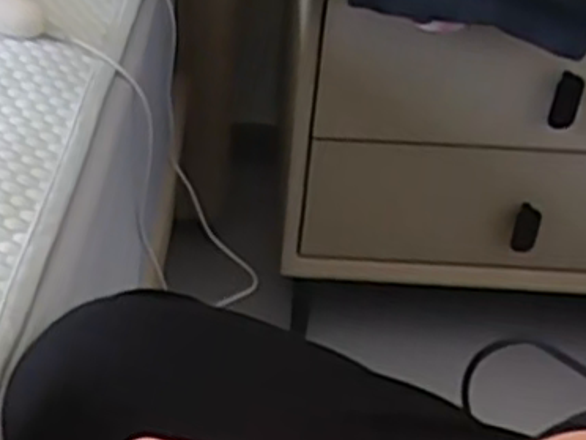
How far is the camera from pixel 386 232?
3.262 ft

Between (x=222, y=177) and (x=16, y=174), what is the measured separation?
2.851 ft

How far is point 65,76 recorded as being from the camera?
0.61 meters

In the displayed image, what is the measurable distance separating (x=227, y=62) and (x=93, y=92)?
2.052ft

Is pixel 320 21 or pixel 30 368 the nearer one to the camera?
pixel 30 368

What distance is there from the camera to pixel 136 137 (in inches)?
26.76

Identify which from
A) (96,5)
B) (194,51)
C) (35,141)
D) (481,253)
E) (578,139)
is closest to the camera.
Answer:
(35,141)

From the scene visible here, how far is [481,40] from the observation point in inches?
31.74

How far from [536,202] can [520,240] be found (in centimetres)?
4.1

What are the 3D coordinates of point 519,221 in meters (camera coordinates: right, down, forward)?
(0.221, 0.001, 0.952)

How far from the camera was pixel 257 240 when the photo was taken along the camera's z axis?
1453mm

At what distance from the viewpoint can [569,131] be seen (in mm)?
898

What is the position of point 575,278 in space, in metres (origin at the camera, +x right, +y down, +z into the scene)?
(0.296, 0.061, 1.026)

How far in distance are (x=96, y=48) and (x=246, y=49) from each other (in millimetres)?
576

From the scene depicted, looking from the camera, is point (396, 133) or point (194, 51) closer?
point (396, 133)

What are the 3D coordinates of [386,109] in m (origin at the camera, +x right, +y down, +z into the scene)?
(0.086, -0.102, 0.885)

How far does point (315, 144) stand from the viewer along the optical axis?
93.4cm

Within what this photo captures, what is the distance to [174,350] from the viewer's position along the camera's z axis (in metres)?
0.40

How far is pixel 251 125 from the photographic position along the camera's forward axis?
4.396 ft

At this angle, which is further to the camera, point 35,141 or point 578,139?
point 578,139

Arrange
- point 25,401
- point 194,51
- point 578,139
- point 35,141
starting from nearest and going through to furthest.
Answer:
point 25,401
point 35,141
point 578,139
point 194,51

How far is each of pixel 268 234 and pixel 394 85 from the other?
0.63 m

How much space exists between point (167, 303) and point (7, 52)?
28.2 centimetres
